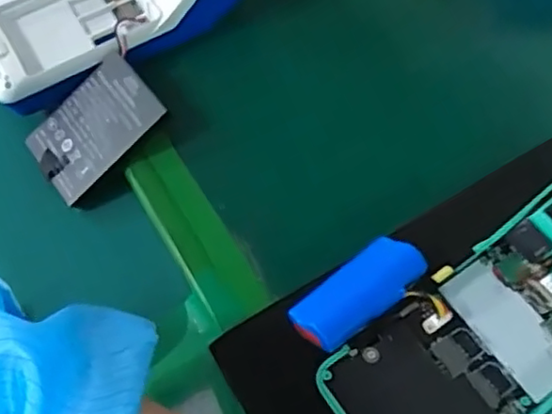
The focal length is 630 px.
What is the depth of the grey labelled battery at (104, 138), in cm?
38.8
